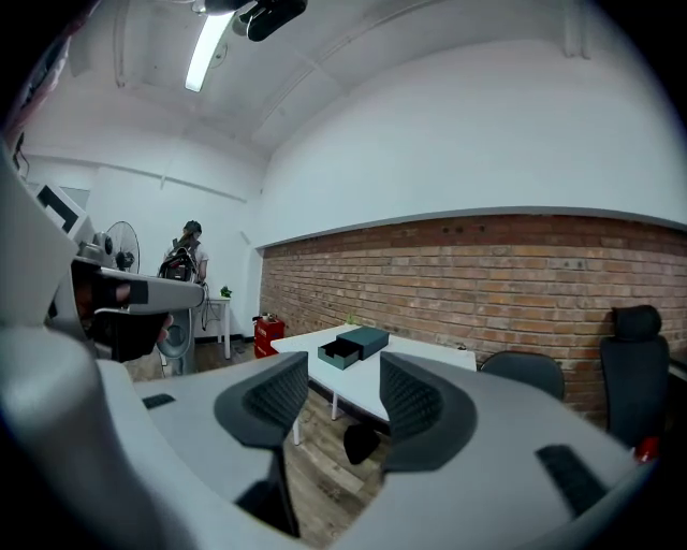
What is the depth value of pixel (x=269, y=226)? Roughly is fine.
About 183 cm.

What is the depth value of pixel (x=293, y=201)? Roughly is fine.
About 153 cm.

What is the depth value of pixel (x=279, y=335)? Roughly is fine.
About 163 cm.

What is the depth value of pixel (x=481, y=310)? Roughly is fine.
About 63 cm.

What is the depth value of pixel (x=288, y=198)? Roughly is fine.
About 162 cm.

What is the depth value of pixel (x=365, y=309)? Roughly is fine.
About 105 cm.

